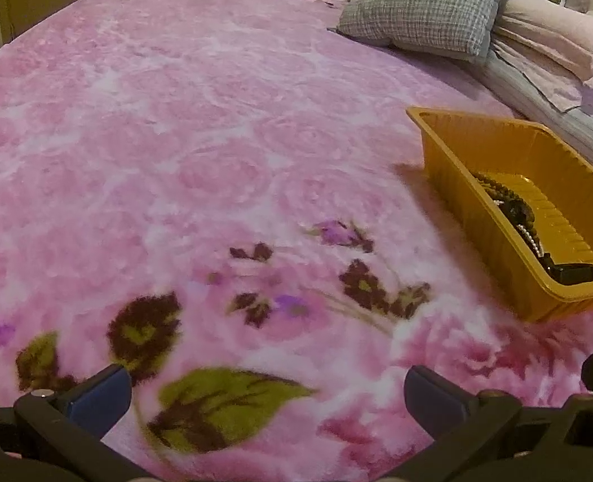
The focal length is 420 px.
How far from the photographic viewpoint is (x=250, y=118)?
1.571 feet

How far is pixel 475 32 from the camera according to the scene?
0.655 meters

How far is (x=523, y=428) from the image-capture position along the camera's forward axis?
0.079 meters

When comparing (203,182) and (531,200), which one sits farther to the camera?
(531,200)

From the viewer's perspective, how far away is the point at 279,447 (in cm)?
18.0

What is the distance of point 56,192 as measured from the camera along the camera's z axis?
303 mm

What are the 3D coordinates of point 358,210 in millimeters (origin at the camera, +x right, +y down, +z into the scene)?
(51, -26, 349)

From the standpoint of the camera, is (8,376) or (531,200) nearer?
(8,376)

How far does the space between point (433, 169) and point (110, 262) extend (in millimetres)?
307

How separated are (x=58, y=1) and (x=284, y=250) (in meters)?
2.264

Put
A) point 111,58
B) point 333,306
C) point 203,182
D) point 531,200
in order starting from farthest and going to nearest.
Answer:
point 111,58 → point 531,200 → point 203,182 → point 333,306

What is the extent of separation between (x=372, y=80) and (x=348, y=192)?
0.373 m

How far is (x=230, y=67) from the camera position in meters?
0.612

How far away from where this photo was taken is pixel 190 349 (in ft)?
0.698

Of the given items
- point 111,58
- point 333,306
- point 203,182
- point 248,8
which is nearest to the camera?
point 333,306

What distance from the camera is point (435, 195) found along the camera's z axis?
1.286 feet

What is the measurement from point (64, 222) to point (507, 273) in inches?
13.00

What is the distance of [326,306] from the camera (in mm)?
254

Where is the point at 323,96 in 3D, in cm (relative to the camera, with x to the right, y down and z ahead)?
(4.0, -20.3, 56.8)

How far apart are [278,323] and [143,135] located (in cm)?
27.3

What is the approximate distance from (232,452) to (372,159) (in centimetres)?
33.8

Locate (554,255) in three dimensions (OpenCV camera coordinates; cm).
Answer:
(25.0, 1.0, 35.0)

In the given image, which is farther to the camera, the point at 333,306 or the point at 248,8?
the point at 248,8
